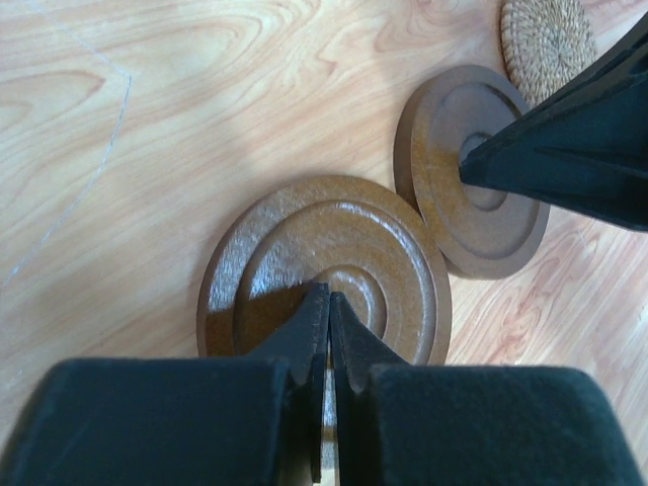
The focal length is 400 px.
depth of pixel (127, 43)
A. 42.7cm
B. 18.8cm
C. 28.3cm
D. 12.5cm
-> D
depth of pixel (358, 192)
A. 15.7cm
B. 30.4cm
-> A
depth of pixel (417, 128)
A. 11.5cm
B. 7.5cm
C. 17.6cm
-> C
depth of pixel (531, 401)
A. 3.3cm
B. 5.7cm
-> A
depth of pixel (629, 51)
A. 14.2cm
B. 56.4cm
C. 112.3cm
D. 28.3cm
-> A
